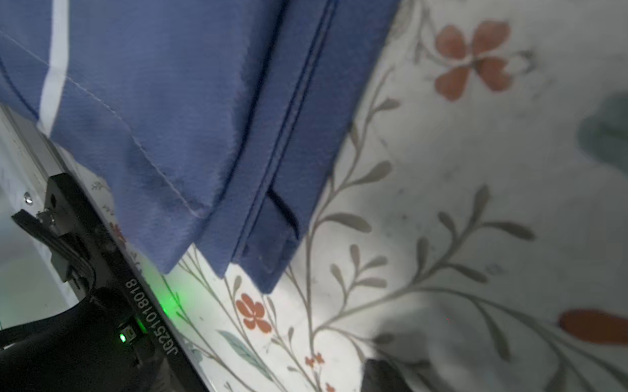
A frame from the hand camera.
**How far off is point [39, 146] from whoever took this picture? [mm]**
192 millimeters

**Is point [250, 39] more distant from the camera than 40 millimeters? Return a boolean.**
true

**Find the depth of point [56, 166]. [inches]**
7.3 inches

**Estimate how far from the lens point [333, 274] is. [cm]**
10.0 centimeters

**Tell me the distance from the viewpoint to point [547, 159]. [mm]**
67 millimeters

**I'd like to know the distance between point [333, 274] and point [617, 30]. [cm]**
7.4 centimeters

